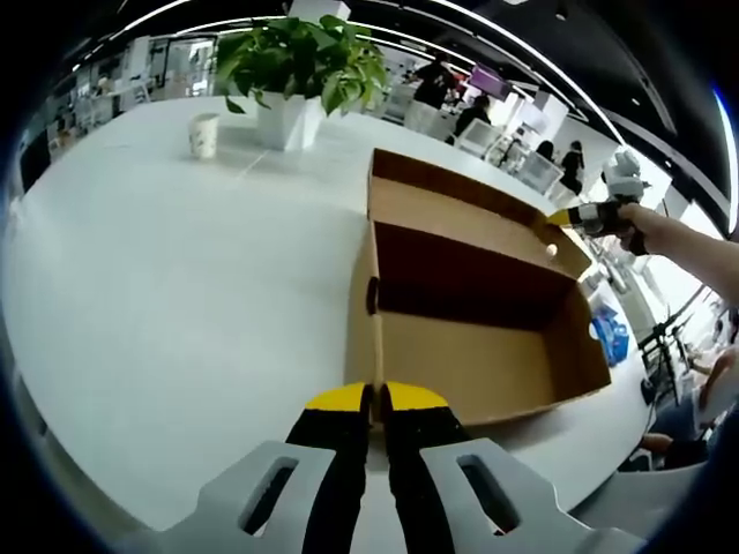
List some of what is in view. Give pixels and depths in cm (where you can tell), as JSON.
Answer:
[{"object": "open brown cardboard shoe box", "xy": [485, 357], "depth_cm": 23.1}, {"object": "blue soft packet", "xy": [609, 336]}, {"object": "potted plant", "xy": [305, 64]}, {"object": "hinged lid", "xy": [462, 208], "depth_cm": 31.3}, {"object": "paper cup", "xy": [204, 136], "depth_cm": 31.3}]

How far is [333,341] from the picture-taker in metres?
0.22

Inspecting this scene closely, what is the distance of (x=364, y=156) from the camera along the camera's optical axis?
1.701 ft

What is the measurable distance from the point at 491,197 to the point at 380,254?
225mm

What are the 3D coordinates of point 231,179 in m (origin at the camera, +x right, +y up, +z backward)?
(-0.239, 0.157, -0.326)

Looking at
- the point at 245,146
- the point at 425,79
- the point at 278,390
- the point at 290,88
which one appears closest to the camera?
the point at 278,390

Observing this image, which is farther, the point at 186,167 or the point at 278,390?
the point at 186,167

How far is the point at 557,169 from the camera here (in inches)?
84.94

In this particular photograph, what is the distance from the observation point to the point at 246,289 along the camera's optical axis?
219 mm

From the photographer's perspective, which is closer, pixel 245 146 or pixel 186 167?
pixel 186 167

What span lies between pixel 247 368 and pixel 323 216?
226mm

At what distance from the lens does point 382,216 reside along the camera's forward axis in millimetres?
245

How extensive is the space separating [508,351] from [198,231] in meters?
0.40

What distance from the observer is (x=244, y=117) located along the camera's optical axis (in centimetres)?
54.6

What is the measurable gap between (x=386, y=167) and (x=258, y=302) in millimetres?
227

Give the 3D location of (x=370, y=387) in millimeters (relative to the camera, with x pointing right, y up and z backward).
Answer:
(-4, -56, -112)

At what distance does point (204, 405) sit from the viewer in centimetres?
13.7

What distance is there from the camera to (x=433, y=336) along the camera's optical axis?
232 millimetres
